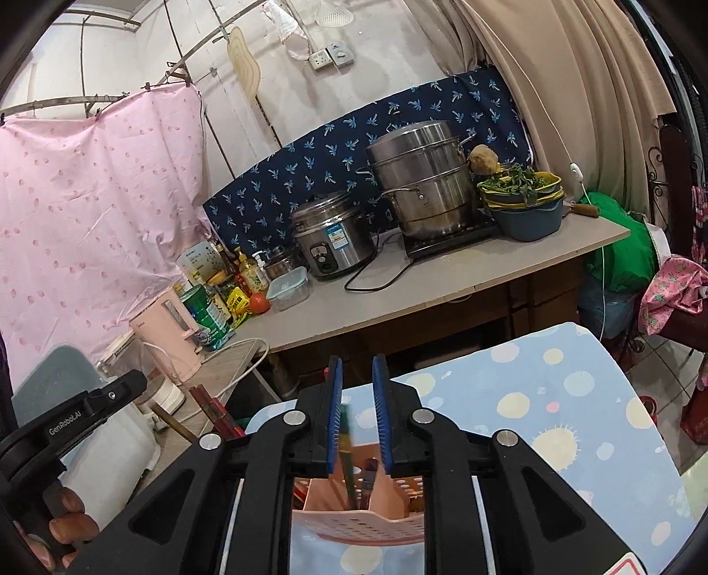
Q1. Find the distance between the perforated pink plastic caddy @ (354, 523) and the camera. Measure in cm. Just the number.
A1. 17.4

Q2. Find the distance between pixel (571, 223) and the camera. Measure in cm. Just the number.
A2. 58.2

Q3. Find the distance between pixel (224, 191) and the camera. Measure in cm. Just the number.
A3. 109.2

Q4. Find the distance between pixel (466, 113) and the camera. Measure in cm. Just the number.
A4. 81.9

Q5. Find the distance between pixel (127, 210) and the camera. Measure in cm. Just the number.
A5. 72.5

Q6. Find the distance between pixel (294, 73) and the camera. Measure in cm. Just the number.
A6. 90.0

